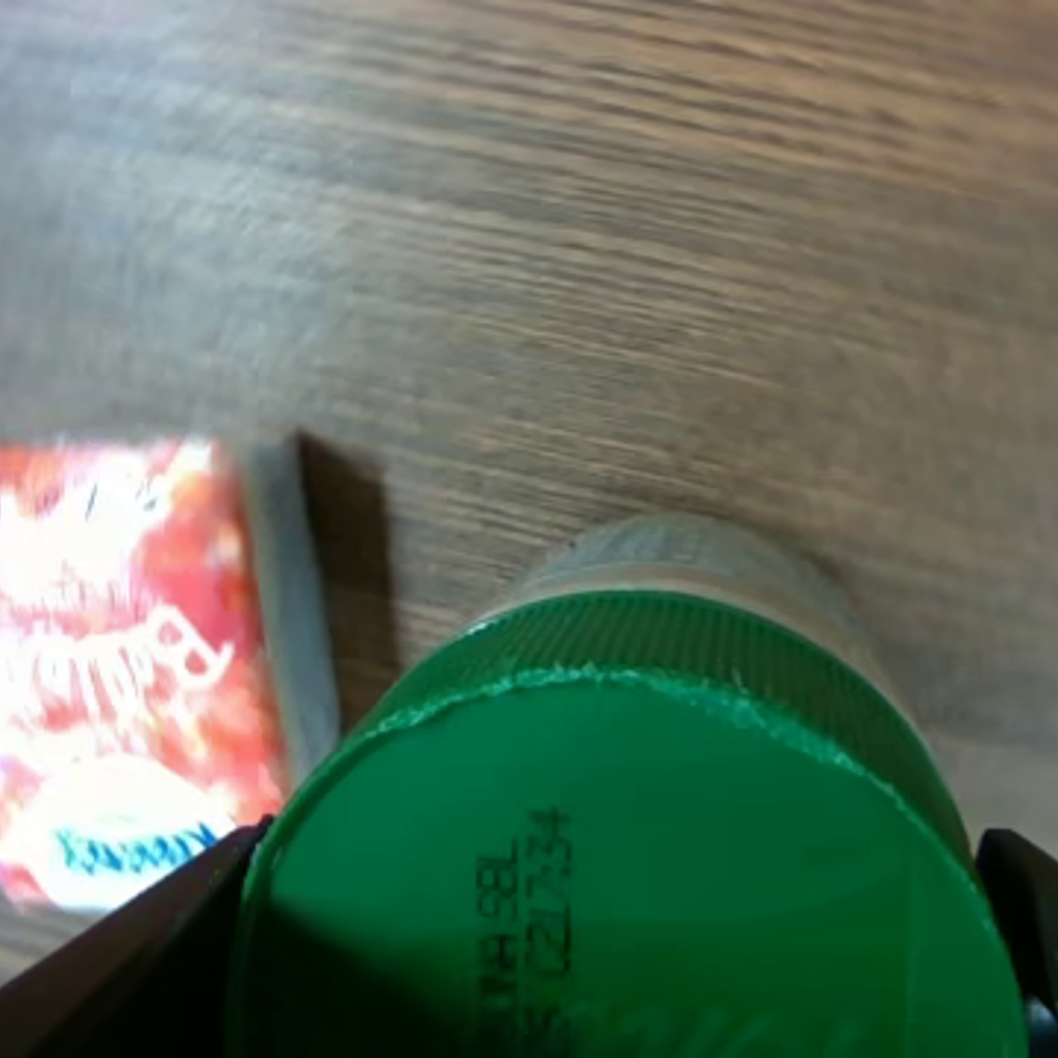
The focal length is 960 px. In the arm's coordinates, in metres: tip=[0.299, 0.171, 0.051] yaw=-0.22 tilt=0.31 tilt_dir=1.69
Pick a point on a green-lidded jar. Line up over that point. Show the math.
Green-lidded jar: pixel (618, 850)
Going straight down, the gripper lands at: (623, 876)
Offset right in the picture: about 0.002 m
Offset up in the picture: about 0.013 m
Picture right, in the arm's axes = (cos(yaw), sin(yaw)) = (cos(-0.22), sin(-0.22)) = (0.976, -0.218)
Picture up, in the arm's axes = (-sin(yaw), cos(yaw)) = (0.218, 0.976)
Move = offset right * picture right + offset up * picture up = 0.002 * (0.976, -0.218) + 0.013 * (0.218, 0.976) = (0.005, 0.012) m
Goal = tip + move = (0.299, 0.171) + (0.005, 0.012) = (0.304, 0.183) m
Distance to move = sqrt(0.005^2 + 0.012^2) = 0.013 m
Lined up already (within 0.02 m)? 0.013 < 0.02, so yes
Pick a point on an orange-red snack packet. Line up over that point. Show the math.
Orange-red snack packet: pixel (83, 533)
Going straight down, the gripper lands at: (623, 876)
Offset right in the picture: about -0.082 m
Offset up in the picture: about 0.028 m
Picture right, in the arm's axes = (cos(yaw), sin(yaw)) = (cos(-0.22), sin(-0.22)) = (0.976, -0.218)
Picture up, in the arm's axes = (-sin(yaw), cos(yaw)) = (0.218, 0.976)
Move = offset right * picture right + offset up * picture up = -0.082 * (0.976, -0.218) + 0.028 * (0.218, 0.976) = (-0.074, 0.045) m
Goal = tip + move = (0.299, 0.171) + (-0.074, 0.045) = (0.225, 0.216) m
Distance to move = sqrt((-0.074)^2 + 0.045^2) = 0.087 m
Lined up already (within 0.02 m)? 0.087 >= 0.02, so no
